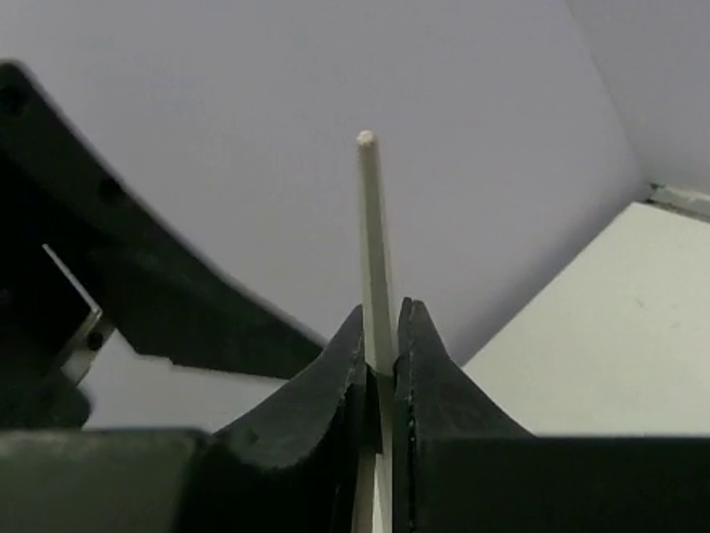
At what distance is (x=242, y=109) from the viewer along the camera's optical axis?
624mm

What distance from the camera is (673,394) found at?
57.4cm

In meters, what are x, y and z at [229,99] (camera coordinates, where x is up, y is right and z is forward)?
(0.161, -0.119, 0.618)

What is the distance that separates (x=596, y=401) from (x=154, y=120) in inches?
19.80

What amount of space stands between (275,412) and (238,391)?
0.65 m

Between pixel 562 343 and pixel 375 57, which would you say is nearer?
pixel 375 57

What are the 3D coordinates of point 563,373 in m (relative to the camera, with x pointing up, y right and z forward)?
(-0.115, 0.224, 0.671)

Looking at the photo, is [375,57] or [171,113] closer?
[171,113]

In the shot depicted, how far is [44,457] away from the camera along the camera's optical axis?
0.116ft

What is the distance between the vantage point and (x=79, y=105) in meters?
0.57

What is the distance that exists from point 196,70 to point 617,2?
1.447 ft

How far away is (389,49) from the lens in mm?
657

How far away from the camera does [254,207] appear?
2.155 ft

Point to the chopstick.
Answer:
(367,207)

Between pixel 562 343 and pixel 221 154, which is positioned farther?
pixel 562 343

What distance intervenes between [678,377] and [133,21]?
59.7 centimetres

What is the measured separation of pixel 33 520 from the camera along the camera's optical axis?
0.109 feet

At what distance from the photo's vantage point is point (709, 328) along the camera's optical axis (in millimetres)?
599
